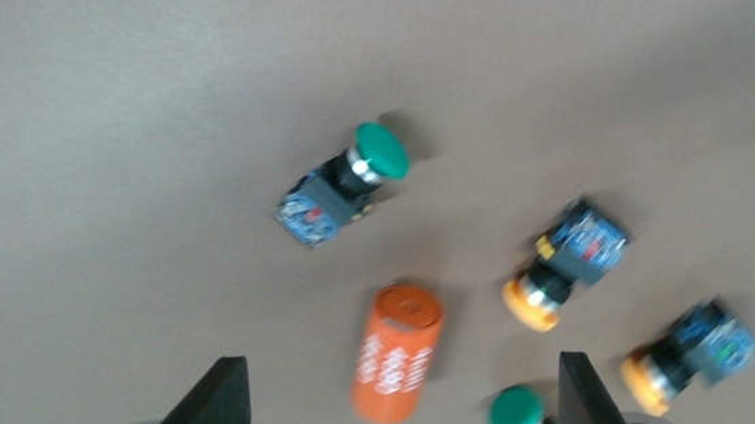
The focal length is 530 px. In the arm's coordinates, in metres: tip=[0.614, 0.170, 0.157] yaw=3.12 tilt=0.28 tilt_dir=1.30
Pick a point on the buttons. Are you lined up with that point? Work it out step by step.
Buttons: at (347, 182)
Going straight down, the gripper lands at: (442, 169)
Offset right in the image ≈ -0.051 m
Offset up in the image ≈ 0.004 m
Image right, in the arm's axes = (cos(yaw), sin(yaw)) = (cos(3.12), sin(3.12)) = (-1.000, 0.022)
Image up, in the arm's axes = (-sin(yaw), cos(yaw)) = (-0.022, -1.000)
Move = offset right * image right + offset up * image up = -0.051 * (-1.000, 0.022) + 0.004 * (-0.022, -1.000) = (0.051, -0.005) m
New position = tip + move = (0.614, 0.170) + (0.051, -0.005) = (0.665, 0.165) m
Distance to move = sqrt(0.051^2 + (-0.005)^2) = 0.051 m
Lined up (within 0.02 m)? 0.051 >= 0.02, so no
